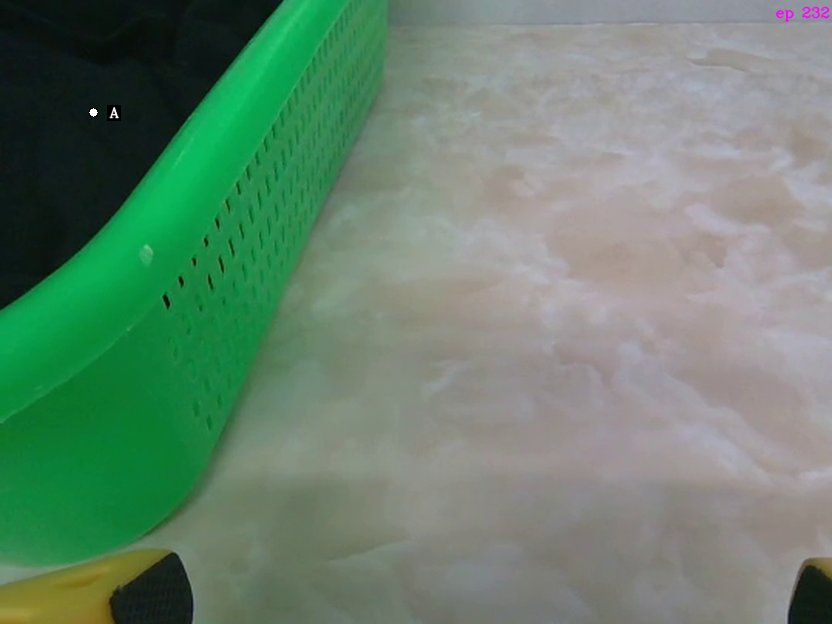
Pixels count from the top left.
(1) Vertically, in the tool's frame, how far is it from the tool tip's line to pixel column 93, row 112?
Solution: 5.9 cm up
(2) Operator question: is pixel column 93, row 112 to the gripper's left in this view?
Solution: Yes
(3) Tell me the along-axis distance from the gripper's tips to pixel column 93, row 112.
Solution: 15.2 cm
